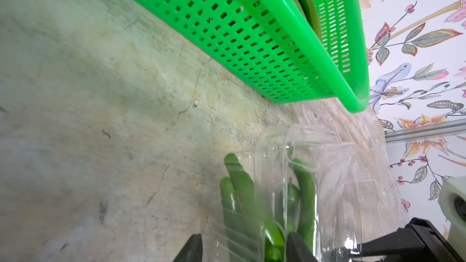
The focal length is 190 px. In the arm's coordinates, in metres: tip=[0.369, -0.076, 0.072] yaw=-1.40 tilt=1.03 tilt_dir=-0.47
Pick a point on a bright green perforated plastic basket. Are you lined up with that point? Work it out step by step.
Bright green perforated plastic basket: at (236, 13)
Spot straight below the gripper: (184, 230)
Offset right in the image ≈ -0.009 m (measured parallel to the ground, though from here the point appears right of the landing spot)
Offset up in the image ≈ 0.130 m
Image right, in the arm's axes = (cos(yaw), sin(yaw)) = (cos(-1.40), sin(-1.40)) = (0.170, -0.985)
Image up, in the arm's axes = (-sin(yaw), cos(yaw)) = (0.985, 0.170)
Move = offset right × image right + offset up × image up = -0.009 × (0.170, -0.985) + 0.130 × (0.985, 0.170) = (0.127, 0.031) m
Target = tip + move = (0.369, -0.076) + (0.127, 0.031) = (0.496, -0.045) m
Distance to move = √(0.127² + 0.031²) = 0.131 m
Lined up (within 0.02 m)? 0.131 ≥ 0.02, so no
